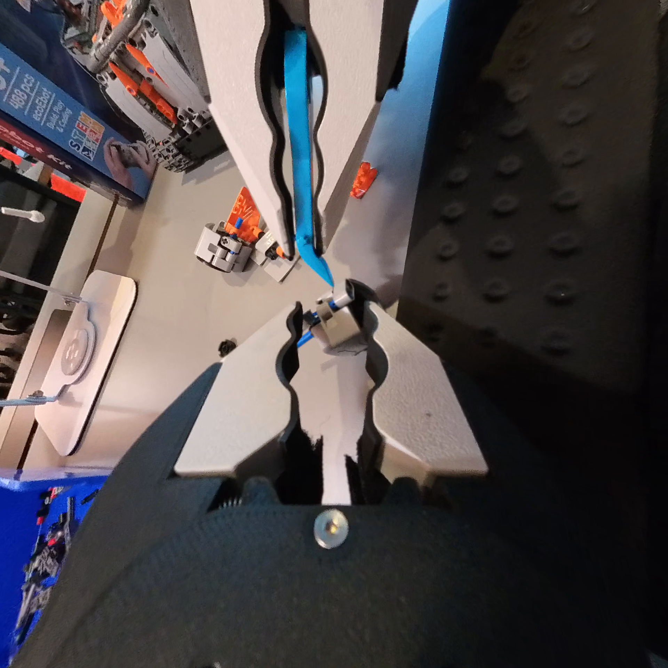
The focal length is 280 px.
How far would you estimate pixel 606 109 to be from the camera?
12.4 centimetres

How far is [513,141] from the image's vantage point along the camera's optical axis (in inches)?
5.54

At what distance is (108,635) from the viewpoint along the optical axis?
1.51 inches

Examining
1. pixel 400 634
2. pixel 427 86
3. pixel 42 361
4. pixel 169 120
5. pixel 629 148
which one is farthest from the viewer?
pixel 42 361

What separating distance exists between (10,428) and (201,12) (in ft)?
2.11

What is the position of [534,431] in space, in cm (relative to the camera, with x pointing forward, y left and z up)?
(11.0, -7.9, -3.8)

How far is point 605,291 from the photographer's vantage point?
11.0cm

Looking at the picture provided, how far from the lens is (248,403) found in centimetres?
7.9

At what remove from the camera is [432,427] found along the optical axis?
0.07 meters

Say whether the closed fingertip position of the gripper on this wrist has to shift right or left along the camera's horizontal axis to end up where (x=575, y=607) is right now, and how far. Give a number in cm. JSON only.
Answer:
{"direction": "right", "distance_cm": 3.7}

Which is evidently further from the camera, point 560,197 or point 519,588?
point 560,197

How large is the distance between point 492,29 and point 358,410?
0.23 m

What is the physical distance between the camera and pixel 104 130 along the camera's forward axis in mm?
350

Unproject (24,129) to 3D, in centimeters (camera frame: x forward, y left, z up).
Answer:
(29.4, 32.4, 21.4)

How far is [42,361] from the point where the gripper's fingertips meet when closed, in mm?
554

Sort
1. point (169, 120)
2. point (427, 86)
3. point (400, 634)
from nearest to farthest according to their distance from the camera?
1. point (400, 634)
2. point (427, 86)
3. point (169, 120)

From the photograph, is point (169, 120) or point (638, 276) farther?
point (169, 120)

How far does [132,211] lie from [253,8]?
0.42m

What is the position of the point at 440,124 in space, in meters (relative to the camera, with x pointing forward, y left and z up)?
(0.166, -0.063, 0.124)

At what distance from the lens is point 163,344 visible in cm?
28.9

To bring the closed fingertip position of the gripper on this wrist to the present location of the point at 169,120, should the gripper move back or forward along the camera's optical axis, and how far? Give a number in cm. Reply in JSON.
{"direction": "forward", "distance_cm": 14.7}

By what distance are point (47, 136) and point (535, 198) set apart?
47.1cm

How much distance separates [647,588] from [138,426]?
0.35 metres

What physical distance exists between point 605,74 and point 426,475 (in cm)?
19.3

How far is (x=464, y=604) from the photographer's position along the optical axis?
41 millimetres

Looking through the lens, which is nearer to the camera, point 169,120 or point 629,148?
point 629,148

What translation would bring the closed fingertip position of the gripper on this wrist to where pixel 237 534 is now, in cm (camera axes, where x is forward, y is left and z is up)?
(-10.3, 1.7, -5.0)
